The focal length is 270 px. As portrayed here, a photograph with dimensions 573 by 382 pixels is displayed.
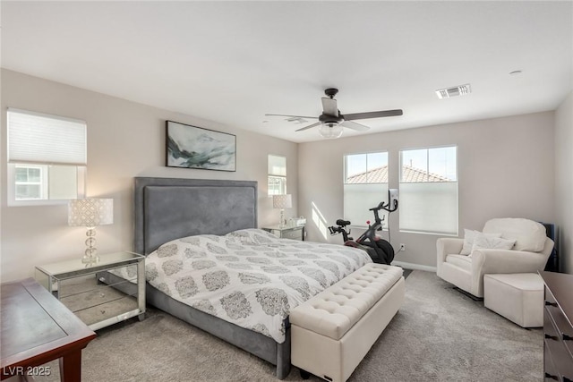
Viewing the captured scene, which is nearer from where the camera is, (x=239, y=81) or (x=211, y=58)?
(x=211, y=58)

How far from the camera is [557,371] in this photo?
1.42 m

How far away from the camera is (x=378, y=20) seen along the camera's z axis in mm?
1852

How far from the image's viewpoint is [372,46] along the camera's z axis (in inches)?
86.4

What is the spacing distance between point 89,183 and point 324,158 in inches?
176

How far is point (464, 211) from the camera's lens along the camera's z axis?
15.2 feet

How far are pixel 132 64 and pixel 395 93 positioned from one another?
2878mm

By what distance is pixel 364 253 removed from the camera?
3.69 meters

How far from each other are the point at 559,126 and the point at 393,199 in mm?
2416

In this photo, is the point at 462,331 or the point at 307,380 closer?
the point at 307,380

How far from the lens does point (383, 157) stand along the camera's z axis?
17.9ft

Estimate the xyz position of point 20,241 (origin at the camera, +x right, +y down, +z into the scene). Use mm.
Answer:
(-2631, 504, 2641)

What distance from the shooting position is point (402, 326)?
9.46 ft

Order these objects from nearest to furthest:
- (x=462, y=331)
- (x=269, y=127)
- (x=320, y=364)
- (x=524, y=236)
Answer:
(x=320, y=364)
(x=462, y=331)
(x=524, y=236)
(x=269, y=127)

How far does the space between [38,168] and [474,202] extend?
6058 millimetres

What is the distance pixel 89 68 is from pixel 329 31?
90.6 inches

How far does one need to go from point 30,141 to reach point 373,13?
11.1 ft

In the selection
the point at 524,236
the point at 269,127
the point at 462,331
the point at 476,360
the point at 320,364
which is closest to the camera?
the point at 320,364

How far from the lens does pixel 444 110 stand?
396 cm

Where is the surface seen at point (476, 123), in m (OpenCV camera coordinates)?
(3.19, -1.13, 4.48)

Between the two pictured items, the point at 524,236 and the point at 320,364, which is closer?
the point at 320,364

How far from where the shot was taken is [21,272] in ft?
8.68

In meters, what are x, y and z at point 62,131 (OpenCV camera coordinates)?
(-2.45, -0.65, 2.92)
